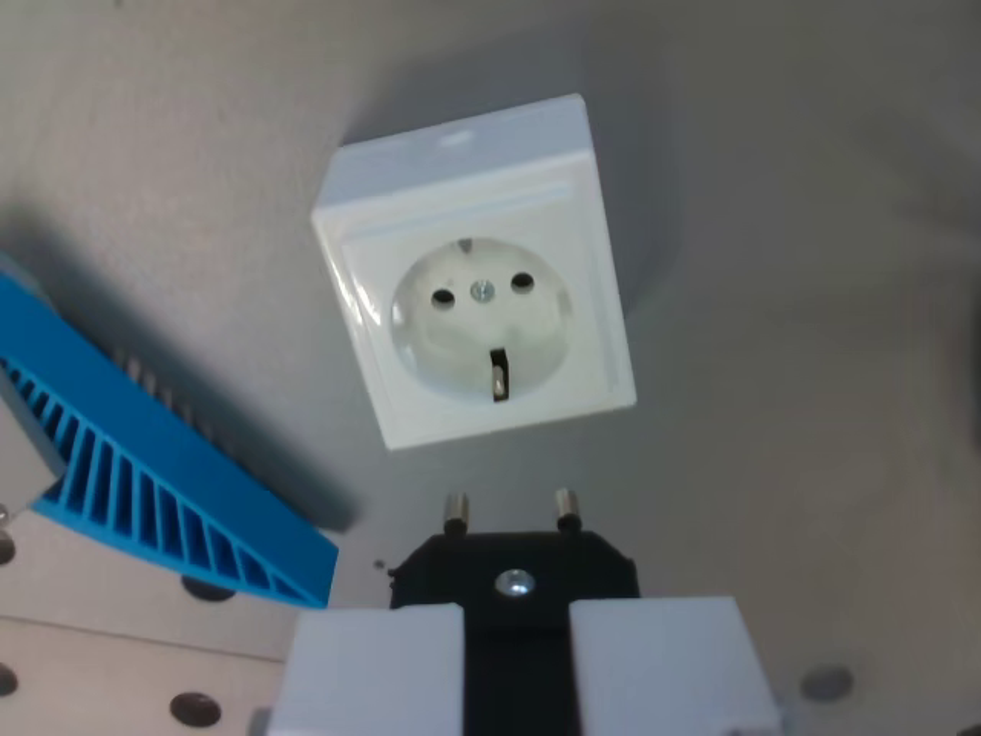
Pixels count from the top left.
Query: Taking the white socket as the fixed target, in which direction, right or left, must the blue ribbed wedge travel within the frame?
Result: right
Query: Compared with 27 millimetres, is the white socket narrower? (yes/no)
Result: no
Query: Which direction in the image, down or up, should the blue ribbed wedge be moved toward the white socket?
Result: up
